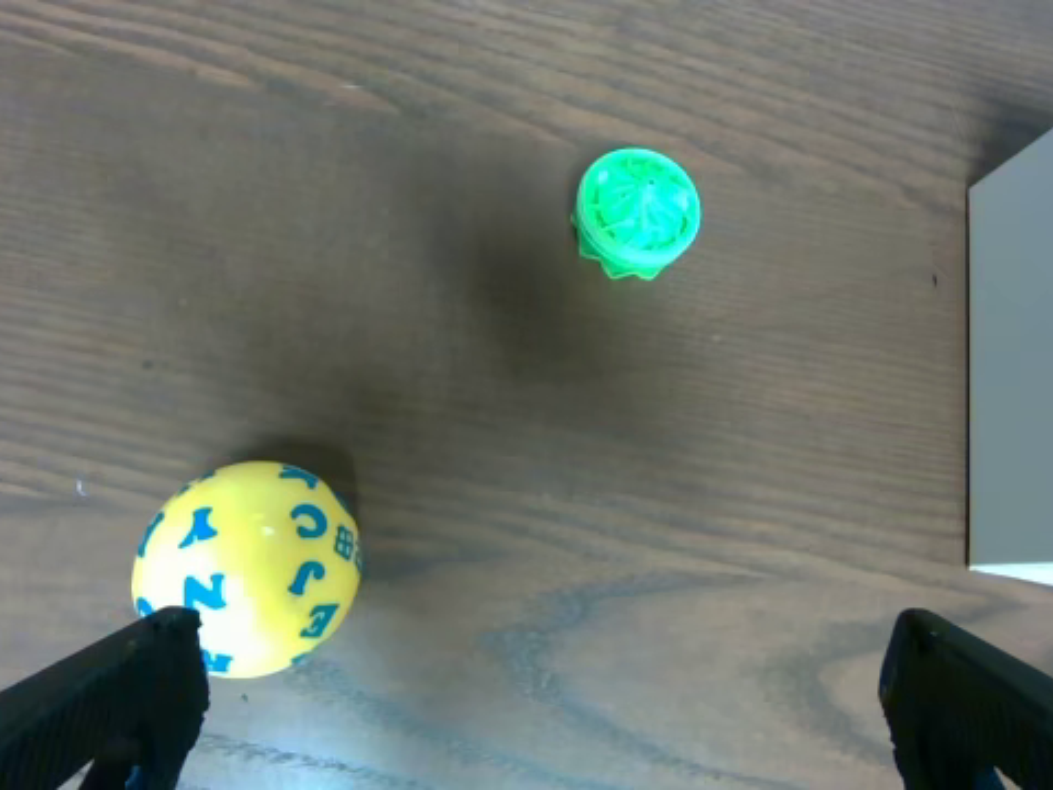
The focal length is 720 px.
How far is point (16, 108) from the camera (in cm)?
28.4
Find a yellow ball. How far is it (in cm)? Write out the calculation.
Pixel: (248, 558)
Edges: (172, 499), (333, 631)
Span in pixels = sqrt((333 - 172)^2 + (631 - 499)^2) = 208 px
Actual span: about 6.1 cm
Depth = focal length * actual span / span in pixels = 720 * 6.1 / 208 = 21.1 cm
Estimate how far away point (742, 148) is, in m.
0.33
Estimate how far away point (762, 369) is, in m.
0.31
